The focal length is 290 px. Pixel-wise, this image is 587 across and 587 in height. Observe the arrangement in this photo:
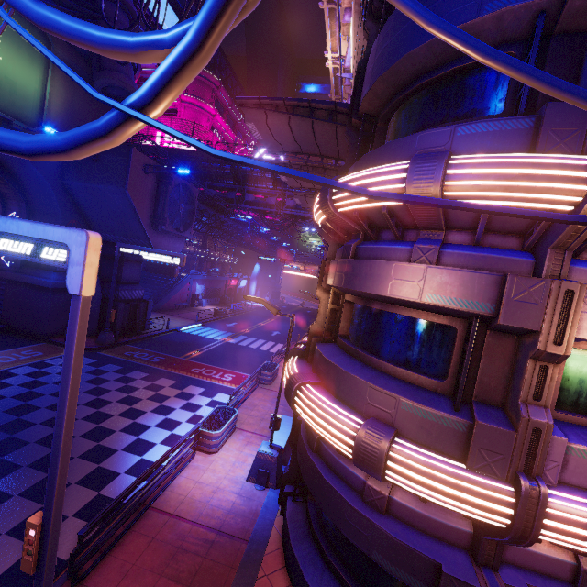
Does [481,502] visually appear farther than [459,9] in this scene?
No

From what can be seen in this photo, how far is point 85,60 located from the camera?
19250mm

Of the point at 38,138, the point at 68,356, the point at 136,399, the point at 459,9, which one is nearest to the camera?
the point at 38,138

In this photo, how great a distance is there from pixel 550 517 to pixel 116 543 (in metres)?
8.92

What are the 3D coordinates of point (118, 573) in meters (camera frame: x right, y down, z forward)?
(-3.85, 6.18, 6.47)

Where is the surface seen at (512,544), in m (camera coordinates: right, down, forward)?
(3.27, 3.75, 4.39)

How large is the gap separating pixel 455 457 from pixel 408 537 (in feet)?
5.90

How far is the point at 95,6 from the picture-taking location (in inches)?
712

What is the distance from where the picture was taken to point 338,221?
688cm

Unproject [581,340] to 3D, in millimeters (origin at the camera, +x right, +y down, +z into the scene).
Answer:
(4304, 705, 4379)

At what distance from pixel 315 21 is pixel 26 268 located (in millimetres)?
84150

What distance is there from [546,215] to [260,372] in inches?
697

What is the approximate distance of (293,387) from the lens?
22.1 feet

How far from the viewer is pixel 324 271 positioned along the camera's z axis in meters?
8.34

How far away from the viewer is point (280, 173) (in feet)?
5.94

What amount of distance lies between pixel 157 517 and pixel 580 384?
33.4ft

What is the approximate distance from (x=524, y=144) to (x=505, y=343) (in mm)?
3050

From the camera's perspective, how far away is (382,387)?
5434mm

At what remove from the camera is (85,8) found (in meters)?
17.3

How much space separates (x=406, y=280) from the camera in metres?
5.23

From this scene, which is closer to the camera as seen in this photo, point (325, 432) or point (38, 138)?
point (38, 138)

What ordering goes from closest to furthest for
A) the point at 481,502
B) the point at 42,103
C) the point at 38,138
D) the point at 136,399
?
the point at 38,138
the point at 481,502
the point at 136,399
the point at 42,103

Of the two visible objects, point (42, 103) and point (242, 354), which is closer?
point (42, 103)
